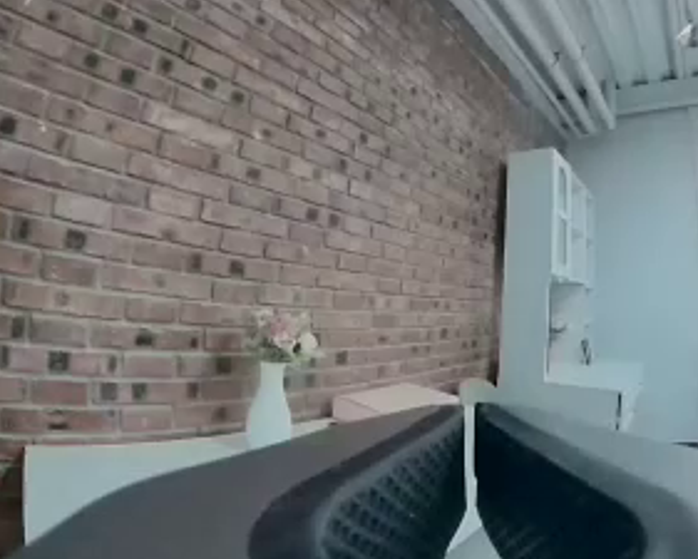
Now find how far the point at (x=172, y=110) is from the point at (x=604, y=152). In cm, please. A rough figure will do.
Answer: 313 cm
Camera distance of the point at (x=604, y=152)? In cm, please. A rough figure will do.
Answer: 253 cm
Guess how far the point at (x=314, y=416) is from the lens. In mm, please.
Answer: 1172 mm
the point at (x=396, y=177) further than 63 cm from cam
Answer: yep
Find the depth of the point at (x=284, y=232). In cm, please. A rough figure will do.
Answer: 109 cm
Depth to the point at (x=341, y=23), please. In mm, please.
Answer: 1143 mm
